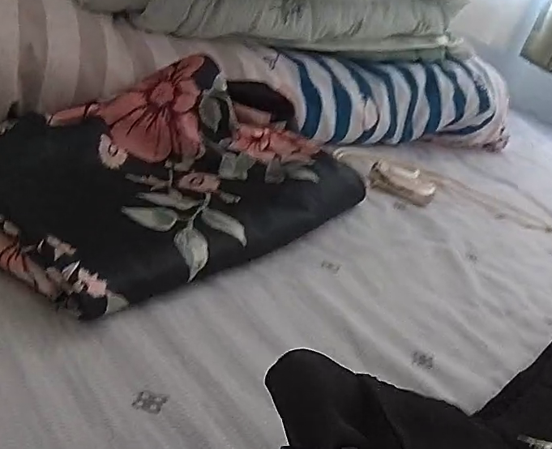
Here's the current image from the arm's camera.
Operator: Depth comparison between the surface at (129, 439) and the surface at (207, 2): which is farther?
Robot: The surface at (207, 2)
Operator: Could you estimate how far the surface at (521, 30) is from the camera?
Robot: 1576 millimetres
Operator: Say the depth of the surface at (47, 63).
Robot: 400 millimetres
